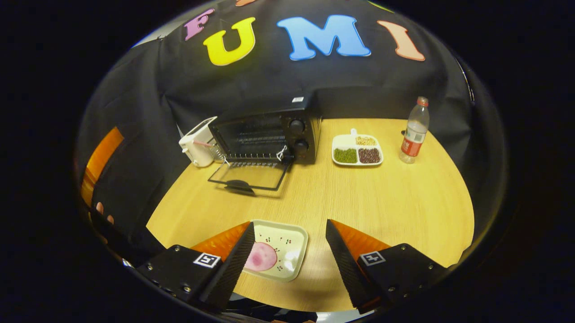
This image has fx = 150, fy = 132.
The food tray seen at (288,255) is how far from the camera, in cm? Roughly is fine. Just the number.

23

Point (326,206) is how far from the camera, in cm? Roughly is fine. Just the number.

30

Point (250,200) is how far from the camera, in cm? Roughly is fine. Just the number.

37

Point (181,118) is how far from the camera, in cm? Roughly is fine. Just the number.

67

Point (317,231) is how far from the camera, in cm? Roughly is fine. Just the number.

26

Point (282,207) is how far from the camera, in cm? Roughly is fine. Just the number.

33

